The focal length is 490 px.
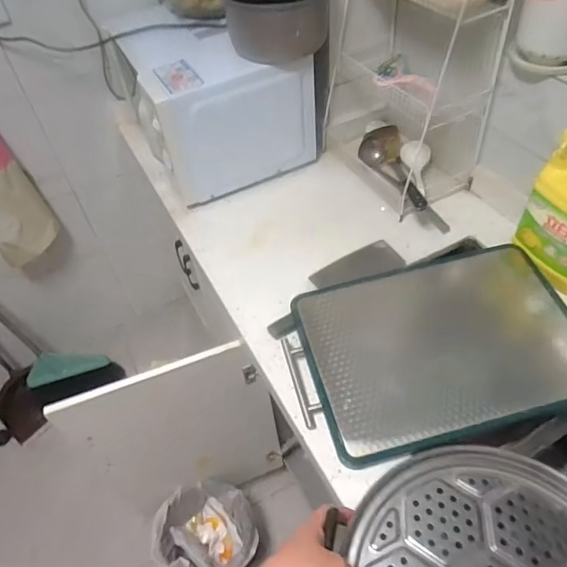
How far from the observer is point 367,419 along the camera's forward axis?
0.699 m

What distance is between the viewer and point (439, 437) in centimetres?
67.1

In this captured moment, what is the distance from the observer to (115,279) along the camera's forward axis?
5.338 feet

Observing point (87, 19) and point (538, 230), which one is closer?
point (538, 230)

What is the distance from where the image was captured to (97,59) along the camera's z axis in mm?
1241

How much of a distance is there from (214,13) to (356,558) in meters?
1.047

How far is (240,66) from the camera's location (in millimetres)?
935

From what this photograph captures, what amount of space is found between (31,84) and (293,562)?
121.7cm

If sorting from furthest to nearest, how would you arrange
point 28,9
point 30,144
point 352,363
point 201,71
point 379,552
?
point 30,144 → point 28,9 → point 201,71 → point 352,363 → point 379,552

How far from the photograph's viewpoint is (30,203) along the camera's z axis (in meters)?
1.297

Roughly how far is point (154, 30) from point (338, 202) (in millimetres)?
552

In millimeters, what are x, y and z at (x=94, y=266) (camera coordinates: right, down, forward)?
(-605, -54, 1548)

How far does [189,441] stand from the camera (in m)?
1.324

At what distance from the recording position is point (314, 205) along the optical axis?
104.3 cm

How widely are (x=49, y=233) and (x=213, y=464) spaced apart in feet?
2.590

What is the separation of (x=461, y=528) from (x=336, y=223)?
64.0 centimetres

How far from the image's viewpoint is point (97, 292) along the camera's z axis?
1.596 metres

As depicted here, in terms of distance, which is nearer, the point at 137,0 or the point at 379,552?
the point at 379,552

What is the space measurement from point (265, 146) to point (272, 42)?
0.684 ft

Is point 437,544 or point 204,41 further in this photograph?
point 204,41

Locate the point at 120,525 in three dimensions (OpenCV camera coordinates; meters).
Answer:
(-0.447, 0.665, 1.327)

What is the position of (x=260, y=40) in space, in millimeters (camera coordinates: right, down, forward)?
(-43, -450, 902)

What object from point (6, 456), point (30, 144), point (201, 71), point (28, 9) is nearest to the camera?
point (201, 71)
